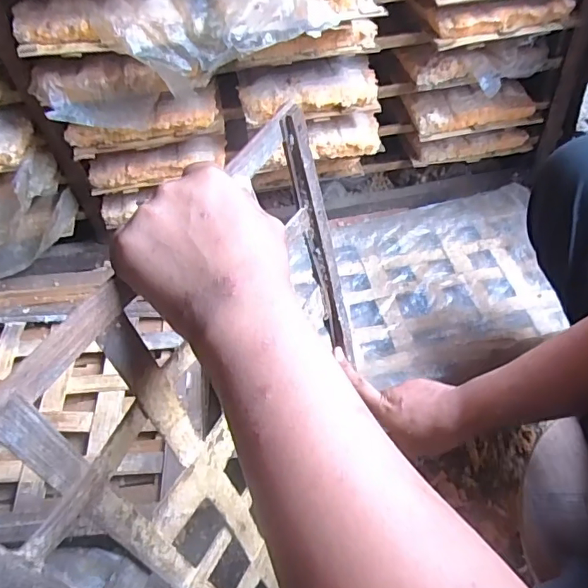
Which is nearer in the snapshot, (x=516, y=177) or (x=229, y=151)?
(x=229, y=151)

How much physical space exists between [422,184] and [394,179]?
69 mm

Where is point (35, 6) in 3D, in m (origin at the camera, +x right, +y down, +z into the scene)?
(-0.348, -0.388, 0.697)

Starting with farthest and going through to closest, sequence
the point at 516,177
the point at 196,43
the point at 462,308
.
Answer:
the point at 516,177, the point at 462,308, the point at 196,43

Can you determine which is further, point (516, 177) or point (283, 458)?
point (516, 177)

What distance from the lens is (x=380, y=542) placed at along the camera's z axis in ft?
0.509

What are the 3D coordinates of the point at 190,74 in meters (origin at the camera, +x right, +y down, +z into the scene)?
(-0.135, -0.289, 0.671)

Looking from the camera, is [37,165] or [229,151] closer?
[37,165]

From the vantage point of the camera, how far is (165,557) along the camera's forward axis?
1.145 feet

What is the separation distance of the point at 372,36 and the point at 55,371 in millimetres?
707

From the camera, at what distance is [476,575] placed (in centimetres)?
15.2

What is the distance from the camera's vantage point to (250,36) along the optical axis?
64.6 cm

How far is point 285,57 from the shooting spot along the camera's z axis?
29.24 inches

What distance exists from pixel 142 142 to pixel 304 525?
724 mm

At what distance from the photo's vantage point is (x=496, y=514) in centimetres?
68.5

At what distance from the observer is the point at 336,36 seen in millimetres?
735

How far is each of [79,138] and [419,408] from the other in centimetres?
62.8

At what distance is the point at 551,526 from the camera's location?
0.412m

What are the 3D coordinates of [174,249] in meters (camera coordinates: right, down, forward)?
(-0.058, -0.022, 0.249)

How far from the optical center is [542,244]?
1.835 feet

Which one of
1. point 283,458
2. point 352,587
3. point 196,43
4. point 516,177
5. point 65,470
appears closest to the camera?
point 352,587

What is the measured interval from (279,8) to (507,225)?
51.9cm

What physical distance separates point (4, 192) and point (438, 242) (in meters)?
0.703
